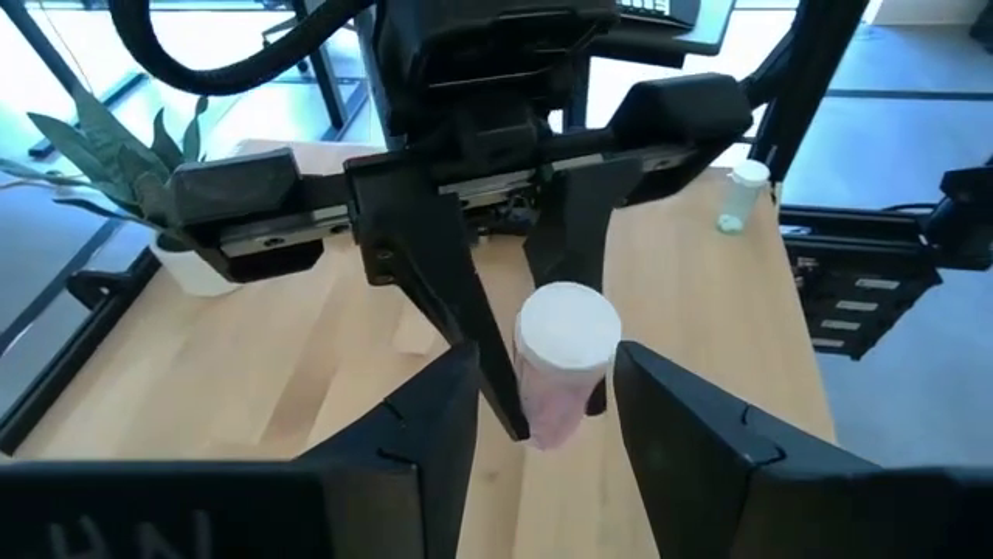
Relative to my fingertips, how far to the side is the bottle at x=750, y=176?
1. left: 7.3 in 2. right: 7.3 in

2. right: 7.3 in

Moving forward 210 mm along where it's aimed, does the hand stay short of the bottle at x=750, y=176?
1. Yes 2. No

1. Yes

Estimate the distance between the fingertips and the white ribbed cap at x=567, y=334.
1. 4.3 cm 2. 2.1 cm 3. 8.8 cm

2. 2.1 cm

